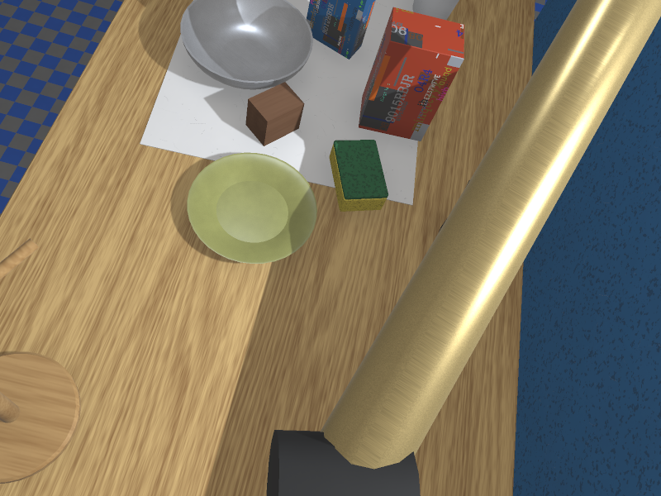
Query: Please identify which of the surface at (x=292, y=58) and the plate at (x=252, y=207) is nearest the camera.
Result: The plate at (x=252, y=207) is closer.
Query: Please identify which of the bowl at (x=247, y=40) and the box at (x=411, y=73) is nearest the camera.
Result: The box is closer.
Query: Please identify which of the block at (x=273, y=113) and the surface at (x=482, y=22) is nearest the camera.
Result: The block at (x=273, y=113) is closer.
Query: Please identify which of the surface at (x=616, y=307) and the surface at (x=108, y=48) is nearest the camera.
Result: The surface at (x=616, y=307) is closer.
